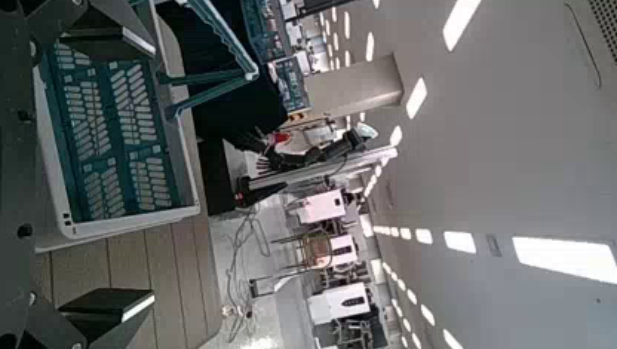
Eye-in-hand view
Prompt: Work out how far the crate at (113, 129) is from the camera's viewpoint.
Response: 42.0 centimetres

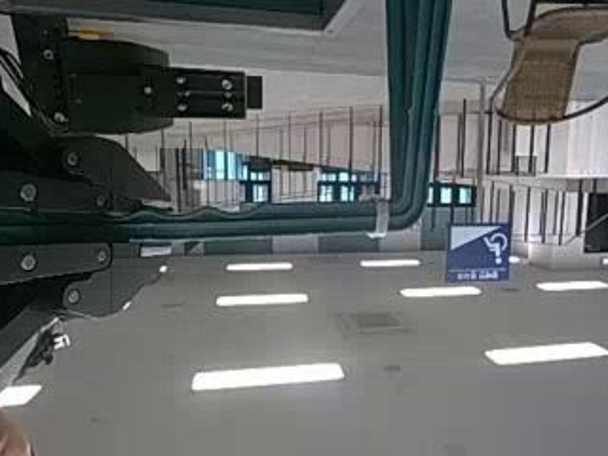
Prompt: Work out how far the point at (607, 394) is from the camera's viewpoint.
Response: 299.5 centimetres

